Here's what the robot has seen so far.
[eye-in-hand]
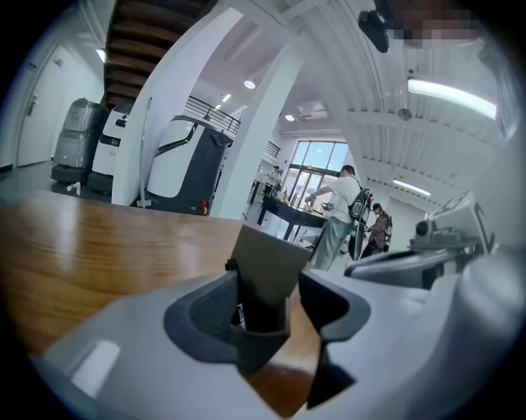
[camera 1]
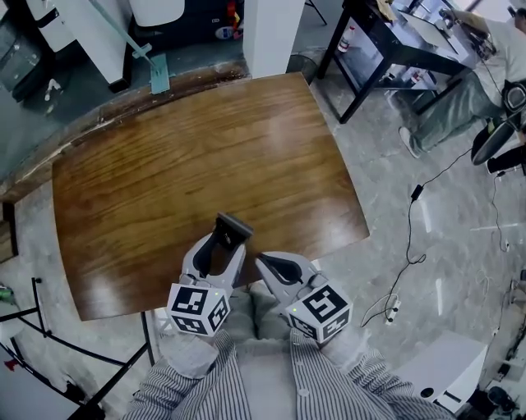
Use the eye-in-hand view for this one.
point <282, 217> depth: 46 inches
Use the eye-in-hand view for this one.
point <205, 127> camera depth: 38 inches
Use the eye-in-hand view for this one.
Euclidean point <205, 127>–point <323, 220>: 64 inches
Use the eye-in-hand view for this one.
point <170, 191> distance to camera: 39 inches
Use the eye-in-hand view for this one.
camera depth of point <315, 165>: 224 inches
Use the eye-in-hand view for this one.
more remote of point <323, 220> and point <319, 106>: Point <319, 106>
